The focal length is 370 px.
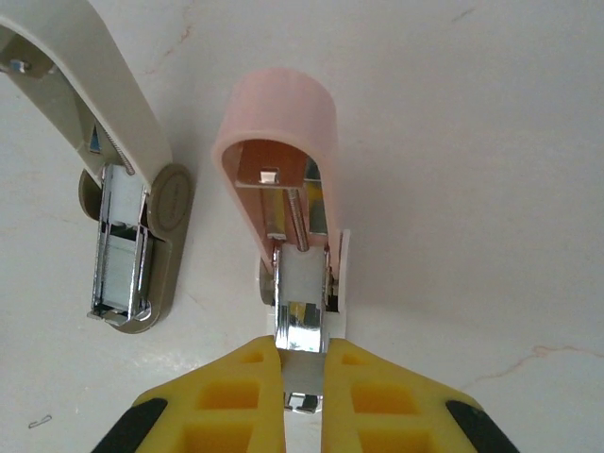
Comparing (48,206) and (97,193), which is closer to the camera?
(97,193)

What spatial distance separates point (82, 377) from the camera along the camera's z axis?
152 millimetres

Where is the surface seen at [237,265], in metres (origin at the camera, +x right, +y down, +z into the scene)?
(-0.023, 0.014, 0.136)

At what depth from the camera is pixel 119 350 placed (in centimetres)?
14.8

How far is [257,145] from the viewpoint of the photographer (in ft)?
0.22

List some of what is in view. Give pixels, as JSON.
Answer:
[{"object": "pink stapler", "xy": [284, 142]}]

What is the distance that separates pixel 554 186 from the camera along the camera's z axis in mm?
116

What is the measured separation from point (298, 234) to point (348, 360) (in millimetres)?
33

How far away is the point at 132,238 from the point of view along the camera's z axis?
12.2cm

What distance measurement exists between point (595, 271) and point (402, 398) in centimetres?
8.9

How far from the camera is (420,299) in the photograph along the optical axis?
126 millimetres

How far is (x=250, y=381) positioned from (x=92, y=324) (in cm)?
10.9

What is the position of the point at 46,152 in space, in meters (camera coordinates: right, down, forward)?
(-0.101, -0.030, 0.147)

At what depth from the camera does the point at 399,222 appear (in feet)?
0.41

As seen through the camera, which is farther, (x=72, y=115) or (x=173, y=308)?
(x=173, y=308)

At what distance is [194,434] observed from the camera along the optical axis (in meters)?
0.06

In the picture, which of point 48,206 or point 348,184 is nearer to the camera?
point 348,184

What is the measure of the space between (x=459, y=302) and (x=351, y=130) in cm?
6.8
